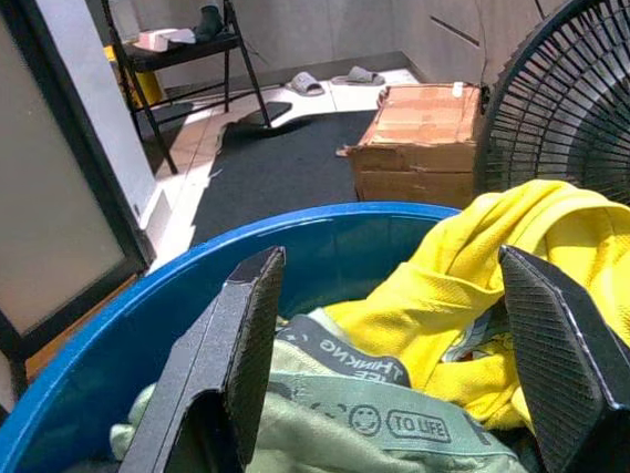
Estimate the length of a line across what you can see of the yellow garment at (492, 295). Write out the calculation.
Actual span ≈ 12.1 cm
Edges: (478, 197), (513, 427)
Apparent span = √((513 - 478)² + (427 - 197)²) = 233 px
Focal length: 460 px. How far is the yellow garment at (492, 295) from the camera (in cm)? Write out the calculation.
Distance = focal length × actual span / apparent span = 460 × 12.1 / 233 = 23.9 cm
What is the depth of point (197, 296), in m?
0.282
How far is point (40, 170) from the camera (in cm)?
89.9
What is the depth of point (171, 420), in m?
0.066
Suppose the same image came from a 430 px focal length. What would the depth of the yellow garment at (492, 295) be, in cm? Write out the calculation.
Distance = focal length × actual span / apparent span = 430 × 12.1 / 233 = 22.3 cm
